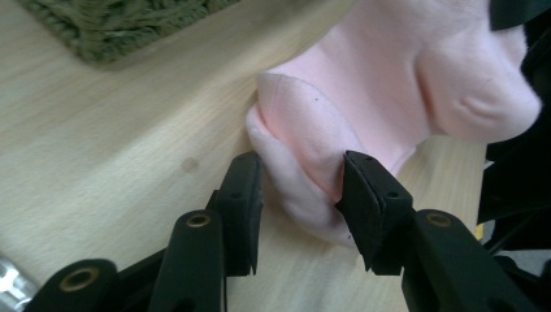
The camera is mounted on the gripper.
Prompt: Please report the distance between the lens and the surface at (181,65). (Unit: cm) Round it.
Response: Depth: 12 centimeters.

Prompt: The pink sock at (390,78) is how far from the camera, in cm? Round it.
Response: 13 centimeters, roughly.

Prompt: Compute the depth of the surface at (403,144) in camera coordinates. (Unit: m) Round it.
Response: I'd say 0.14 meters.

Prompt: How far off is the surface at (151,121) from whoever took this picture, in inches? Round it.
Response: I'd say 4 inches.

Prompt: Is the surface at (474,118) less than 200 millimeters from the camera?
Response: Yep.

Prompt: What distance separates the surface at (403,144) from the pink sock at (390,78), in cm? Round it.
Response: Around 3 centimeters.

